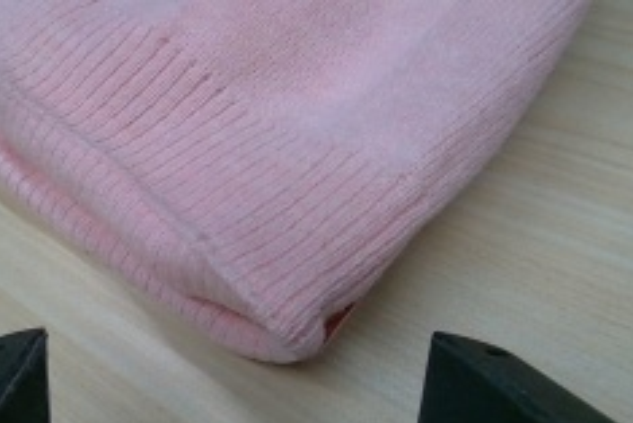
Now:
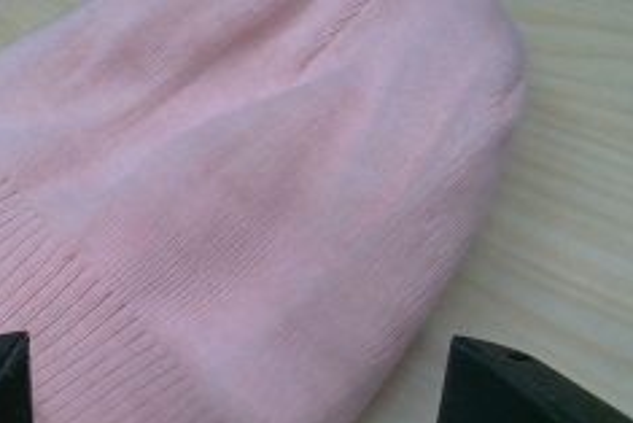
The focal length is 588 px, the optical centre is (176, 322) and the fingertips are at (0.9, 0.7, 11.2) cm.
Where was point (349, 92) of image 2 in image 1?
out of view
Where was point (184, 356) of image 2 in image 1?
[291, 127]
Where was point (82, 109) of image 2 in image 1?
out of view
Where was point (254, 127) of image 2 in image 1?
out of view
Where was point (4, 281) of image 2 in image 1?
[90, 73]
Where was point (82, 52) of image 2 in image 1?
out of view
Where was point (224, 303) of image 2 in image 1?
[331, 80]
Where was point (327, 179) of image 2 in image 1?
out of view
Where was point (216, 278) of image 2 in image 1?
[320, 58]
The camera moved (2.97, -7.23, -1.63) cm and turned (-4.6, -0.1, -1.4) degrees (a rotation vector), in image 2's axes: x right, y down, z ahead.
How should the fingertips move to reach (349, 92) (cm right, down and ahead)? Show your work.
Same point in image 1: out of view, so can't triangulate
Depth ~ 18.1 cm
Right of the camera = (x - centre x) * depth / focal length = (349 - 176) * 18.1 / 588 = 5.3 cm
Down from the camera = (y - centre y) * depth / focal length = (92 - 322) * 18.1 / 588 = -7.1 cm
From the fingertips = (right, down, depth) - fingertips = (5.3, -7.1, 18.1) - (0.9, 0.7, 11.2) = (4.4, -7.8, 6.9) cm
Between the fingers? no
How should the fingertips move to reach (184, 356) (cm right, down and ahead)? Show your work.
Same point in image 1: (291, 127)
Lens distortion: small
With the camera's turn undone = (291, 127) rotated by (4.6, 0.1, 1.4) degrees = (301, 76)
Parallax in y = 76 - 356 = -280 px
Pixels from centre = 76 - 322 = -246 px
Depth = (focal length * move down - pixels from centre * move ahead) / parallax = (588 * (-7.23) - (-246) * (-1.63)) / (-280) = (-4251.24 - 400.98) / (-280) = -4652.22 / (-280) = 16.6 cm
Right of the camera = (x - centre x) * depth / focal length = (184 - 176) * 16.6 / 588 = 0.2 cm
Down from the camera = (y - centre y) * depth / focal length = (356 - 322) * 16.6 / 588 = 1.0 cm
From the fingertips = (right, down, depth) - fingertips = (0.2, 1.0, 16.6) - (0.9, 0.7, 11.2) = (-0.7, 0.3, 5.4) cm
Between the fingers? no
